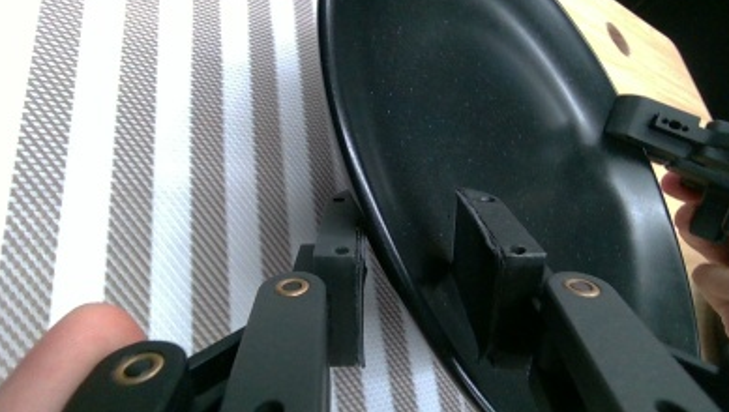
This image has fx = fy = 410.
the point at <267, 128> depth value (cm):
16.2
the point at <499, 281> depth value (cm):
7.5
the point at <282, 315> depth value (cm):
6.4
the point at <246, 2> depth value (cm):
17.7
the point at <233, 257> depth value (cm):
13.8
